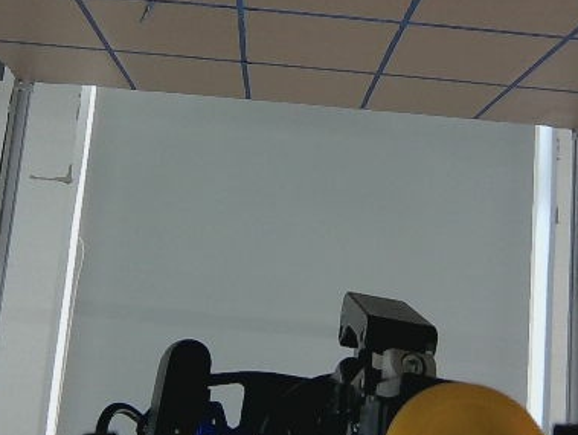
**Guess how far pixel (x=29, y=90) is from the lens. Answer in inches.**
around 57.2in

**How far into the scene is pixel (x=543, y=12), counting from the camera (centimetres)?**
around 94.8cm

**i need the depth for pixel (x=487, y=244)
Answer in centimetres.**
around 263.3cm

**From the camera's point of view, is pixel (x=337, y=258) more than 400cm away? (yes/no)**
no

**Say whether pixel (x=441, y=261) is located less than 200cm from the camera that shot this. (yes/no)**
no

